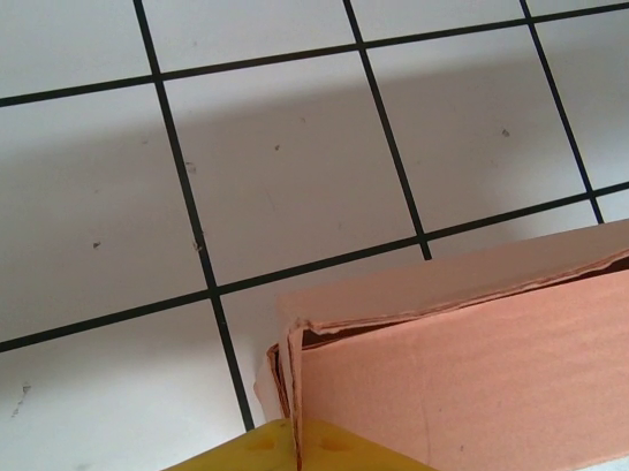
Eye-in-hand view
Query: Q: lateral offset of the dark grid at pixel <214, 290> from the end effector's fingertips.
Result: left by 3.4 cm
